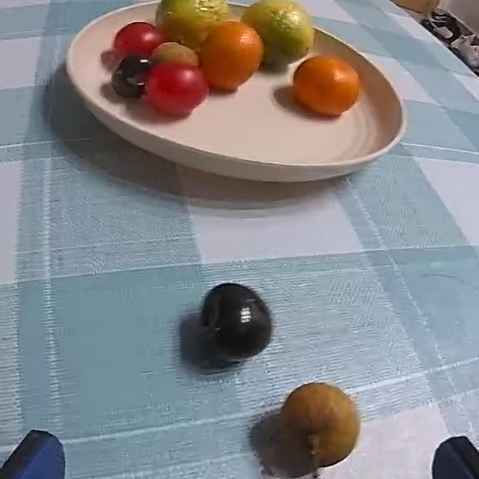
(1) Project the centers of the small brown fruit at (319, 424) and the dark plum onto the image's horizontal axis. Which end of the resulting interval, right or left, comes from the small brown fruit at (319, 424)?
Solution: Right.
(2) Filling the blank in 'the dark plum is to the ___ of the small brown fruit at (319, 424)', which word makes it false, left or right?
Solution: Right.
